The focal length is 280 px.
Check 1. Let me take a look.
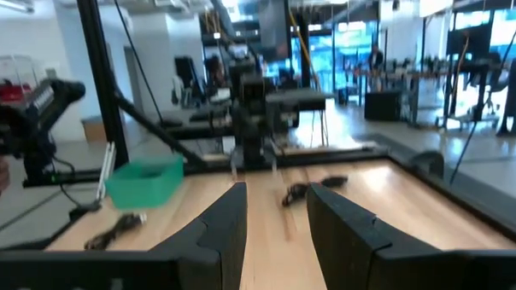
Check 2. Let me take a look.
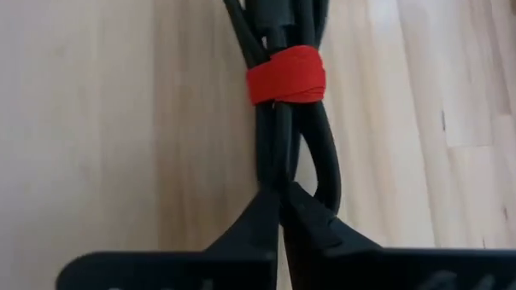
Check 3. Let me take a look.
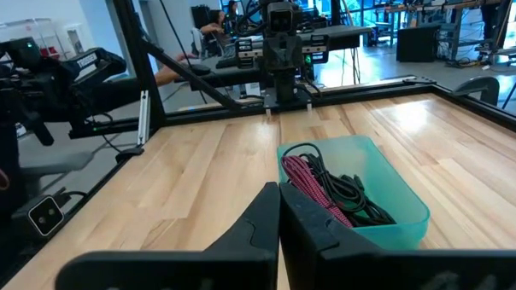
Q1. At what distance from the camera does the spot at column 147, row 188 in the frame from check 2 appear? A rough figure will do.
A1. roughly 0.1 metres

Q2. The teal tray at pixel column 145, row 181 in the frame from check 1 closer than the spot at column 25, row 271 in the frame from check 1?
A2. no

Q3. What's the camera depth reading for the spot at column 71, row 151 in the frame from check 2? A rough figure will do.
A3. roughly 0.1 metres

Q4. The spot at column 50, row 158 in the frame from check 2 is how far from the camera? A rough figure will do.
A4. roughly 0.1 metres

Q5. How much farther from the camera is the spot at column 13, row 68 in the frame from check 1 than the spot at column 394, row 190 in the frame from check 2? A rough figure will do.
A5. 4.2 metres

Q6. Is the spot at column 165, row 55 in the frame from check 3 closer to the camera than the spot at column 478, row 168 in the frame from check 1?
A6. yes

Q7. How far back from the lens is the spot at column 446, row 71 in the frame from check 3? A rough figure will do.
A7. roughly 3.9 metres

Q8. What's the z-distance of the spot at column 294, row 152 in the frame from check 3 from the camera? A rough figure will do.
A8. roughly 0.4 metres

